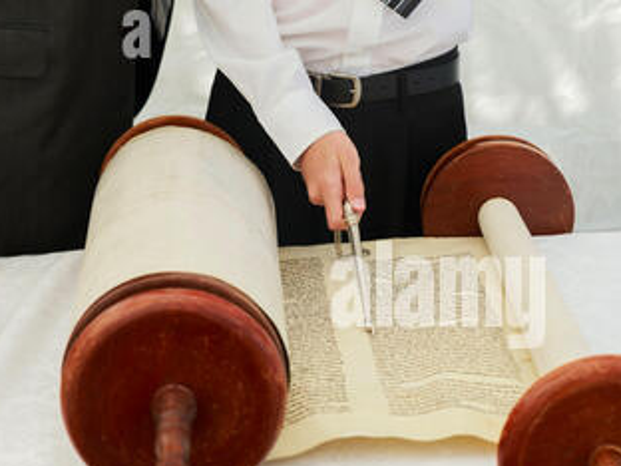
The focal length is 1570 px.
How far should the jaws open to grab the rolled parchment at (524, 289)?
0.06 m.
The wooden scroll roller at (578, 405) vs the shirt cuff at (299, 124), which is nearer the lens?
The wooden scroll roller.
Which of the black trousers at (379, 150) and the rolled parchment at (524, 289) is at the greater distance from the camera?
The black trousers.
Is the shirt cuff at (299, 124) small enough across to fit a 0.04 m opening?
Nope.
